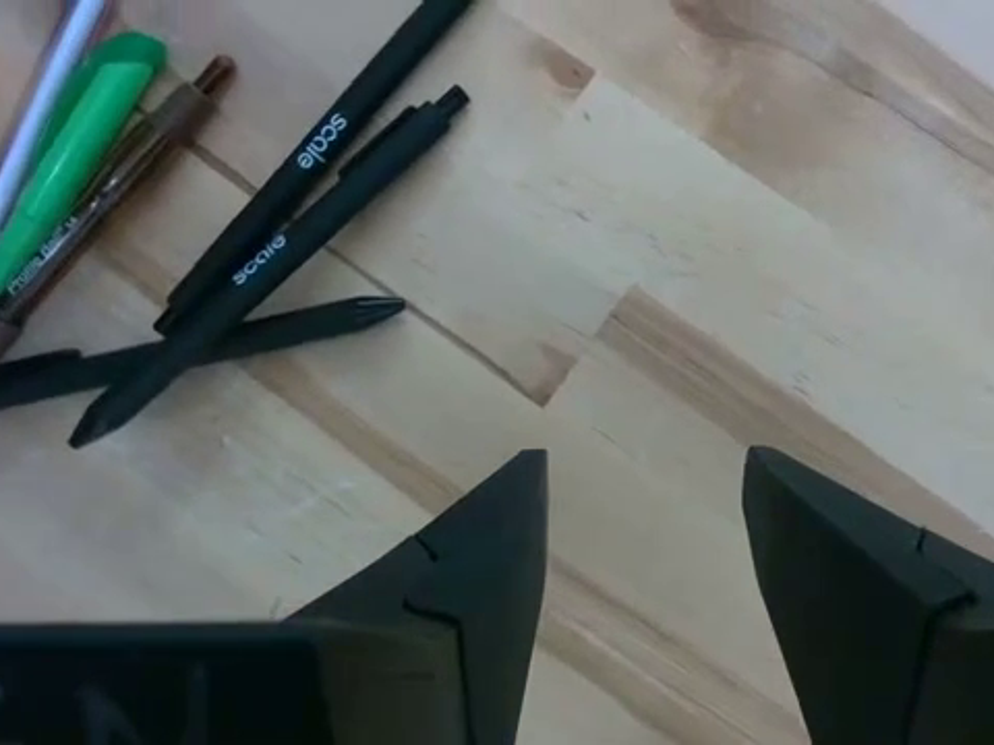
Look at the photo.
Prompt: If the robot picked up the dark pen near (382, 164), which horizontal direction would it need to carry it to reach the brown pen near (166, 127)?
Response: left

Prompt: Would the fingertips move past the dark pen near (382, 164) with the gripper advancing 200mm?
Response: yes

